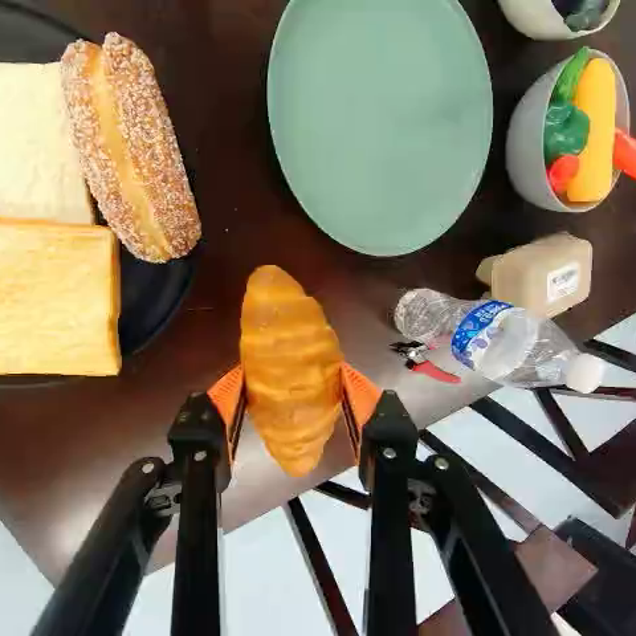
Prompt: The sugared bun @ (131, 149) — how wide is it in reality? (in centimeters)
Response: 5.8

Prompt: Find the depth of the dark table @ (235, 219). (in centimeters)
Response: 28.2

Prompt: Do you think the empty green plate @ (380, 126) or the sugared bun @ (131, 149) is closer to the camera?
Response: sugared bun

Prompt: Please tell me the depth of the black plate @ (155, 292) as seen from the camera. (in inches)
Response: 10.3

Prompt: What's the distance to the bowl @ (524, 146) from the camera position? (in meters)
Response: 0.332

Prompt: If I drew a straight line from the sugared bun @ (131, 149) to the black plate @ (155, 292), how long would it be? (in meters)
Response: 0.109

